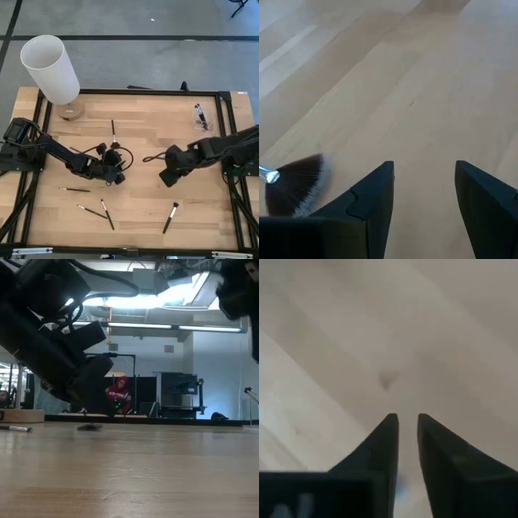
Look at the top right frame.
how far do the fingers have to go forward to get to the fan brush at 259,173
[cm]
Still 3.8 cm.
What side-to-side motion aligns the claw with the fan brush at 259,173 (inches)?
Roughly 4.0 in to the left.
